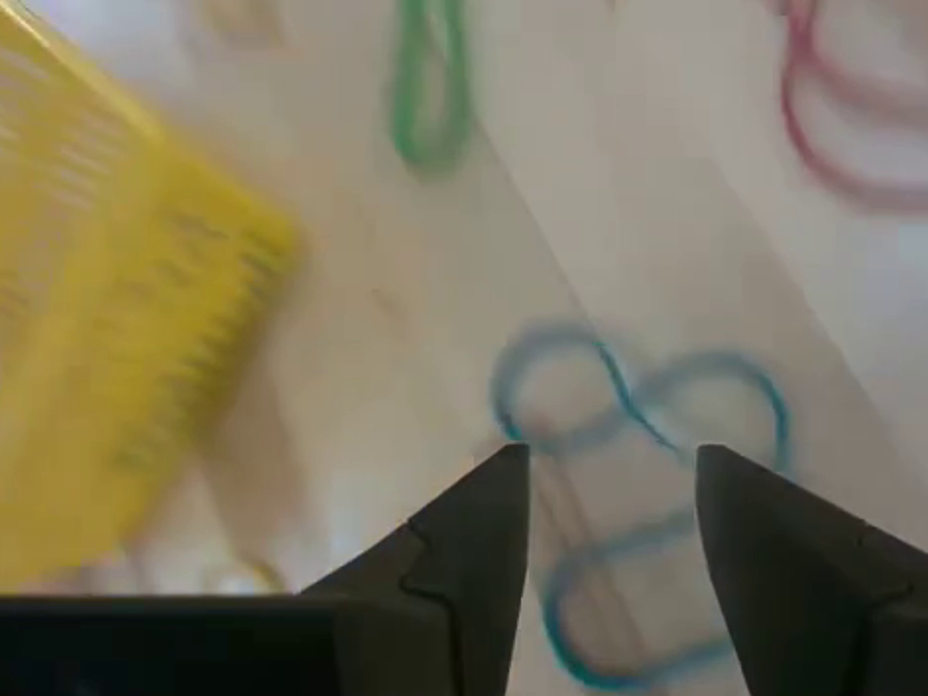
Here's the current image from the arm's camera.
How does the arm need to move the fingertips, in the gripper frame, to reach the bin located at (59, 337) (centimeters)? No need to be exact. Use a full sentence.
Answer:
Relative to the gripper's fingertips, the bin located at (59, 337) is positioned 12 cm left, 1 cm up and 4 cm forward.
